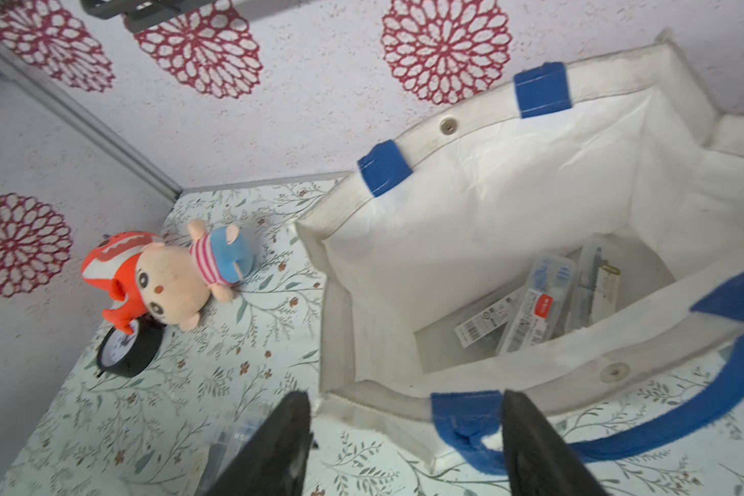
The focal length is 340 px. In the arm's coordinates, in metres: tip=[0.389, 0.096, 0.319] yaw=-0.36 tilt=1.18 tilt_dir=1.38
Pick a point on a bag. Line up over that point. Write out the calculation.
Bag: at (599, 145)
Where the gripper would land: (475, 455)
Offset right in the picture: about 0.120 m
Offset up in the picture: about 0.211 m
Picture right, in the arm's axes = (cos(yaw), sin(yaw)) = (cos(-0.36), sin(-0.36)) = (0.936, -0.352)
Picture up, in the arm's axes = (-sin(yaw), cos(yaw)) = (0.352, 0.936)
Move = offset right * picture right + offset up * picture up = 0.120 * (0.936, -0.352) + 0.211 * (0.352, 0.936) = (0.187, 0.155) m
Goal = tip + move = (0.389, 0.096) + (0.187, 0.155) = (0.576, 0.251) m
Distance to move = sqrt(0.187^2 + 0.155^2) = 0.243 m
Lined up already (within 0.02 m)? 0.243 >= 0.02, so no
